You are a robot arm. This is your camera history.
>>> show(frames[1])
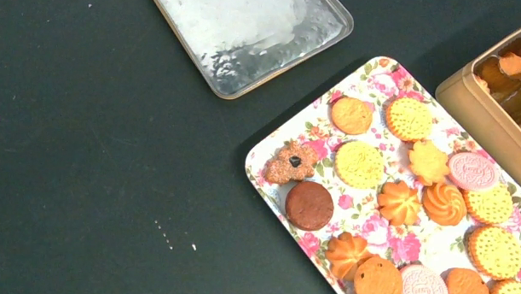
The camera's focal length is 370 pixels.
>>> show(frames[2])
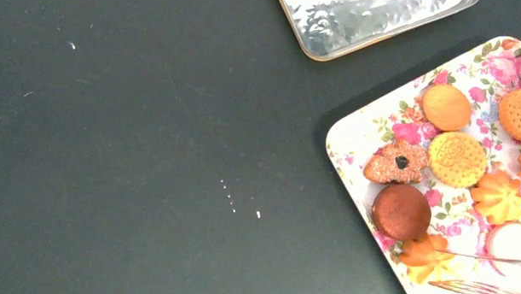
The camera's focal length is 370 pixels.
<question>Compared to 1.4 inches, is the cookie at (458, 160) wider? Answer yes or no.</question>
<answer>Yes</answer>
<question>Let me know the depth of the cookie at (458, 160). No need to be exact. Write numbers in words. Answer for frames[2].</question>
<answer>Twelve inches</answer>
